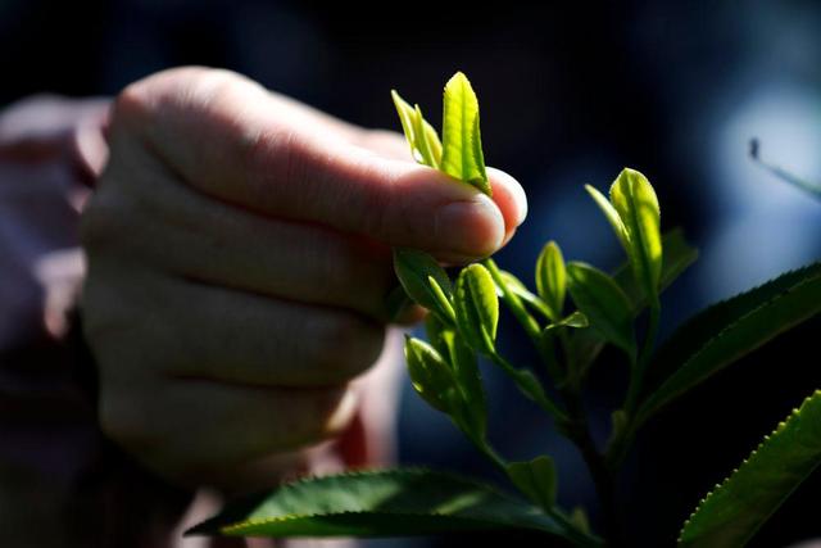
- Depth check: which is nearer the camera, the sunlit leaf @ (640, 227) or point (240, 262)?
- the sunlit leaf @ (640, 227)
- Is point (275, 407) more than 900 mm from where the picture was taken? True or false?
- false
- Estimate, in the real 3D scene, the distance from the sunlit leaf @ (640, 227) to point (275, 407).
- 17.1 cm
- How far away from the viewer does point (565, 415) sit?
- 32.5 cm
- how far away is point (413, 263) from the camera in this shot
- 32.3 cm
